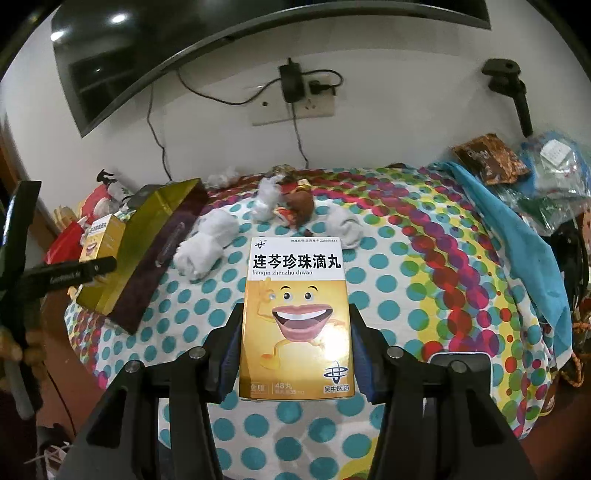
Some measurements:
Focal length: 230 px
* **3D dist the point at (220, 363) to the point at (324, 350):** 1.8 inches
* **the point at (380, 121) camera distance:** 14.2 inches
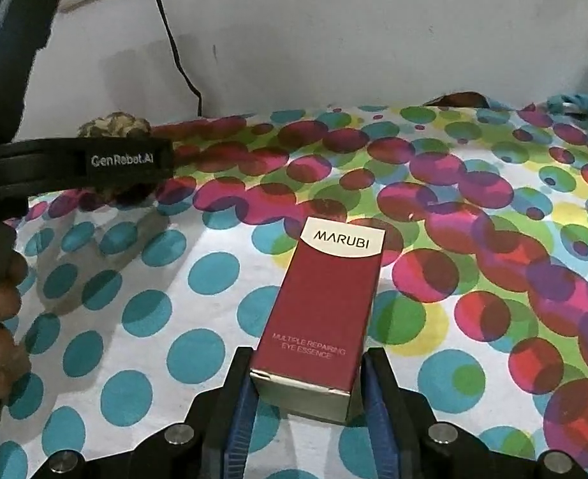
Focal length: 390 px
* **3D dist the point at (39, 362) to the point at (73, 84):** 9.1 inches
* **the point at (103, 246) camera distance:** 8.0 inches
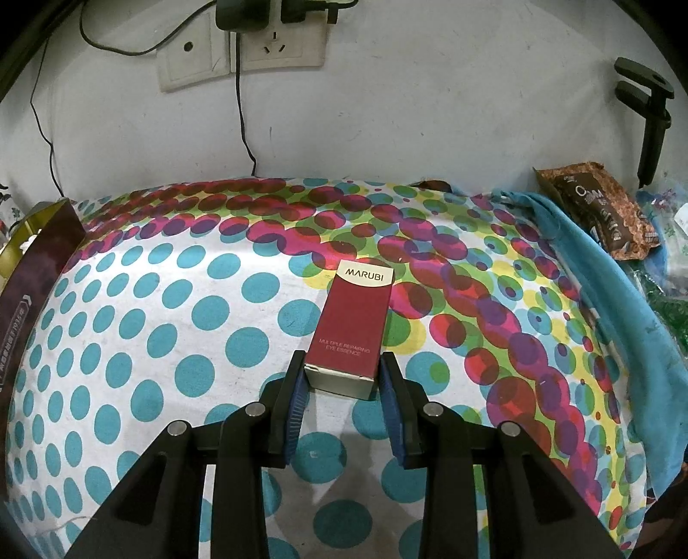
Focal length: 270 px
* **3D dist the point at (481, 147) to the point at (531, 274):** 5.5 inches
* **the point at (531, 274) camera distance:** 7.2 inches
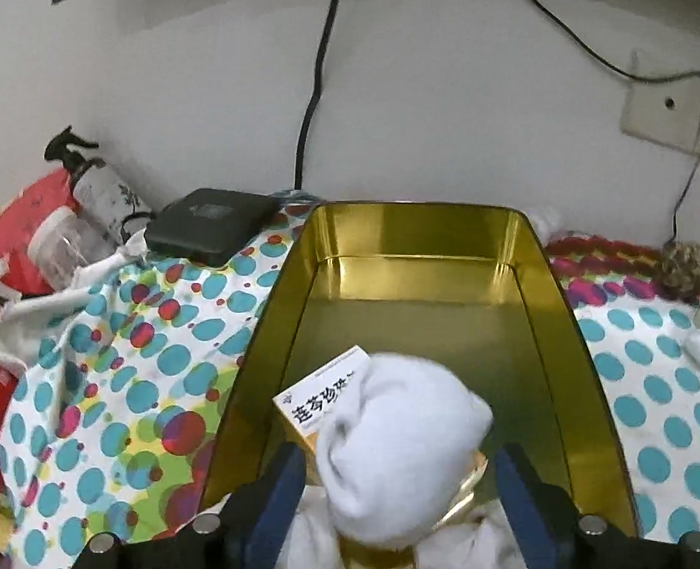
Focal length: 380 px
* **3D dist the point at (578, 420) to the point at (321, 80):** 13.1 inches
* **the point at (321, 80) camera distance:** 12.5 inches
